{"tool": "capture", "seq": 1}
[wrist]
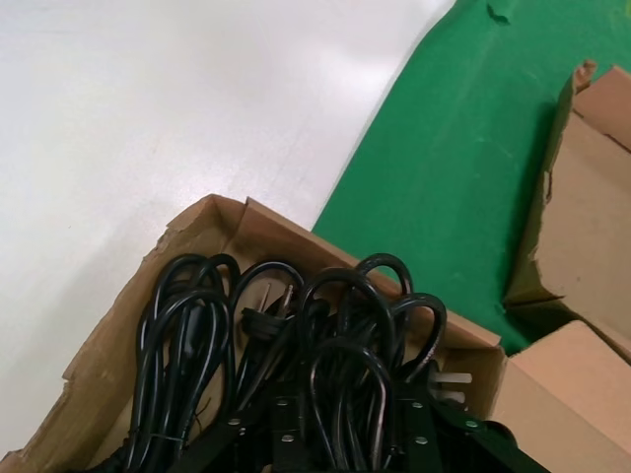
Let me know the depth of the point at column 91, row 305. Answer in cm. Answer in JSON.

{"estimate_cm": 23.4}

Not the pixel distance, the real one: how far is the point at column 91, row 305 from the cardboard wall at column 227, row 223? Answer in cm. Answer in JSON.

{"estimate_cm": 9.6}

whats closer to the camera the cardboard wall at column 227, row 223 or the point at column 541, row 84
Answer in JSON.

{"estimate": "cardboard wall at column 227, row 223"}

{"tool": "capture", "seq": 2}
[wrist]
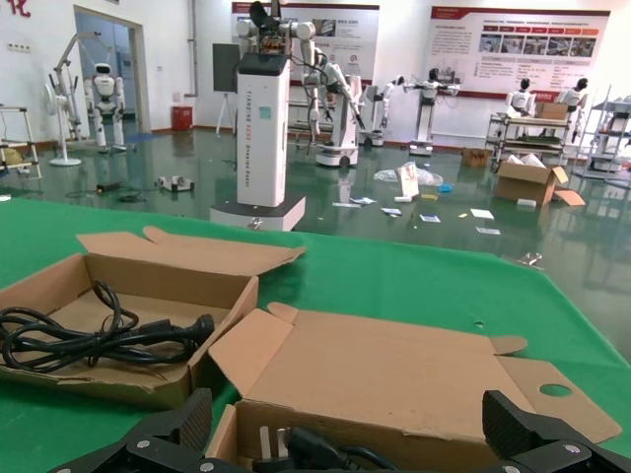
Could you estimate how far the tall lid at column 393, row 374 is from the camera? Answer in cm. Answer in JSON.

{"estimate_cm": 36.4}

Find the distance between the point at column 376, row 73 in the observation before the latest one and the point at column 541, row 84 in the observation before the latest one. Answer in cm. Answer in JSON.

{"estimate_cm": 18.8}

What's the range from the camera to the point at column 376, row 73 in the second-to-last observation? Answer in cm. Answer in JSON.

{"estimate_cm": 34.8}

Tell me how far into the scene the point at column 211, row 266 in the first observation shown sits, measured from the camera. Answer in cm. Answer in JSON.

{"estimate_cm": 23.0}

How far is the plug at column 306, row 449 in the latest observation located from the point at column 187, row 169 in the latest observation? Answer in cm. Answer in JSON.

{"estimate_cm": 520.3}

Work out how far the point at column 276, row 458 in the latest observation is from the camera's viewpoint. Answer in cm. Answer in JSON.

{"estimate_cm": 26.0}

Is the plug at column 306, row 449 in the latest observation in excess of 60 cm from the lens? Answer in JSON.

{"estimate": false}

